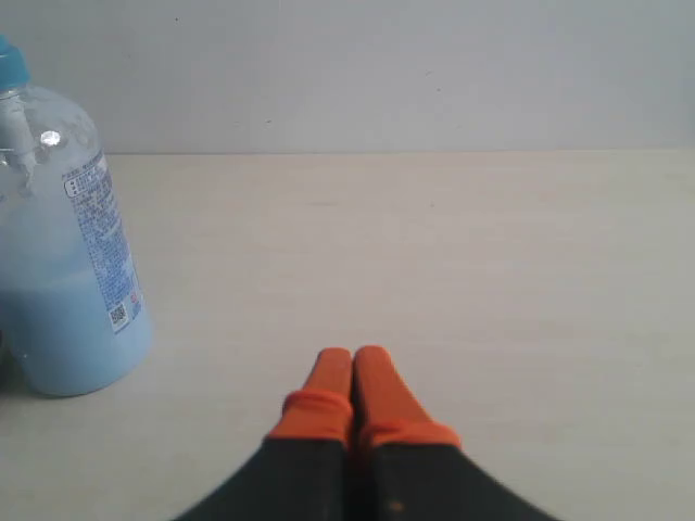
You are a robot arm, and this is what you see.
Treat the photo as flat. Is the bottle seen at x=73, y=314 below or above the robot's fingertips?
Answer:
The bottle seen at x=73, y=314 appears above the robot's fingertips in the photo.
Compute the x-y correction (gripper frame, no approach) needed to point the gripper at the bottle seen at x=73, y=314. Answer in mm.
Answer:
The alignment correction needed for the bottle seen at x=73, y=314 in the gripper's frame is 165 millimeters to the left and 83 millimeters down.
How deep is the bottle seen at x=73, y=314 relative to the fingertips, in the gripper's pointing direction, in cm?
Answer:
The along-axis distance from the fingertips to the bottle seen at x=73, y=314 works out to 19.2 centimeters.
